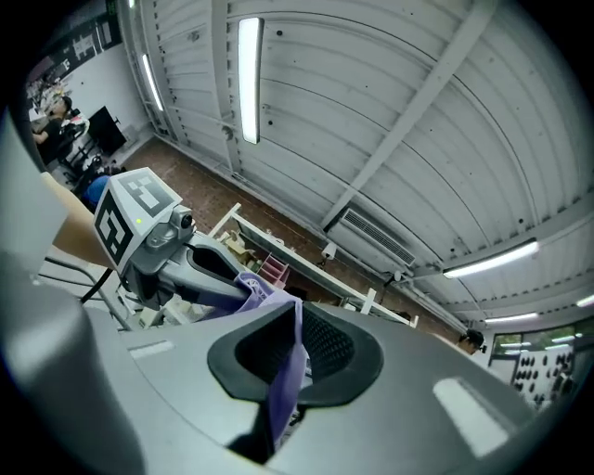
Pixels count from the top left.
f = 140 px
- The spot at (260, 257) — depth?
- 203.4 centimeters or so.
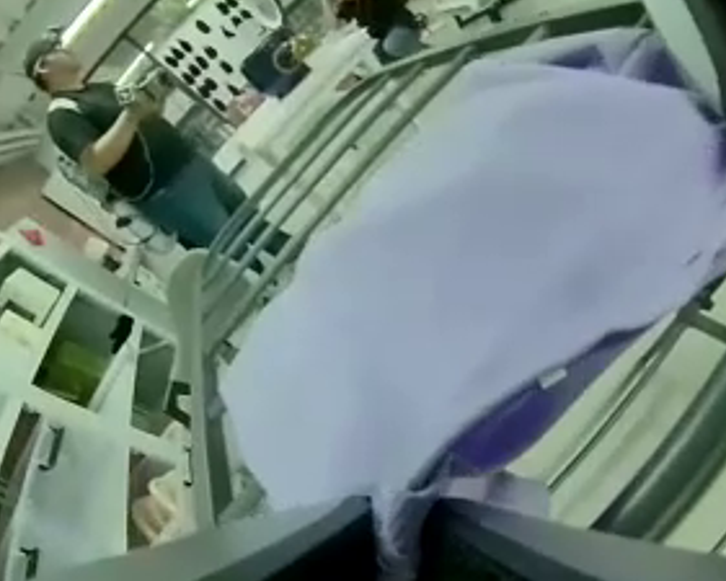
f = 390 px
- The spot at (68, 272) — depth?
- 193.0 centimeters or so.
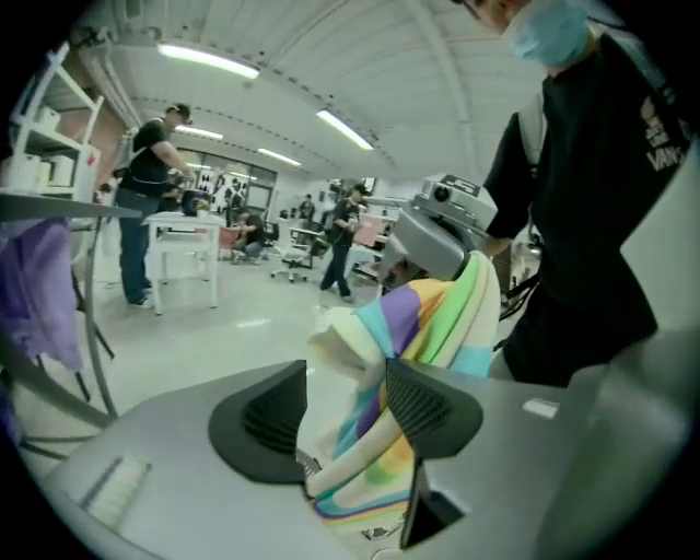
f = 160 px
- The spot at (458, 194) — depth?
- 15.6 centimeters or so.
